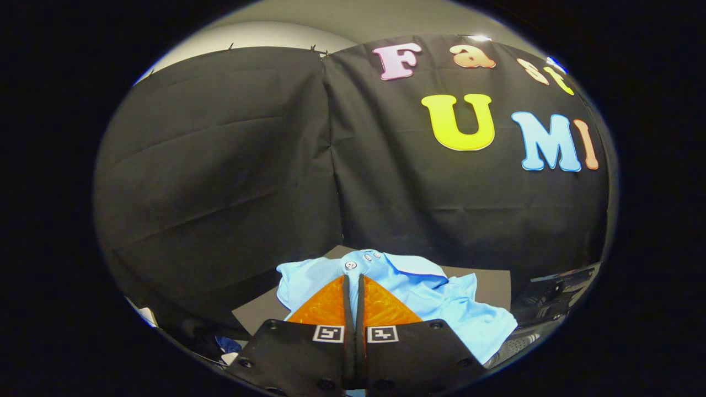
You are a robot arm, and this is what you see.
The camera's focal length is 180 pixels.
**The point at (501,133) is how far from the camera in cm? Format: JSON**
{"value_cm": 52.1}

**What's the camera depth reading for the grey board at (491,284) in cm? Format: JSON**
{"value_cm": 21.7}

**Say whether the point at (304,148) sits closer to the lens than the point at (479,186) does. Format: JSON**
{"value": false}

**How far is the point at (306,232) from the grey board at (491,284) in cm? Format: JSON**
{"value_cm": 74.2}

**Order the point at (486,229) and the point at (357,223) by distance to the camera: which is closest? Format: JSON**
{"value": "point at (486,229)"}

**how far the point at (442,204) from the point at (486,229)
I need it in cm. Format: JSON**
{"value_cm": 25.4}

**Is the separation between the point at (306,232) and the camera under 200 cm? Format: JSON**
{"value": true}

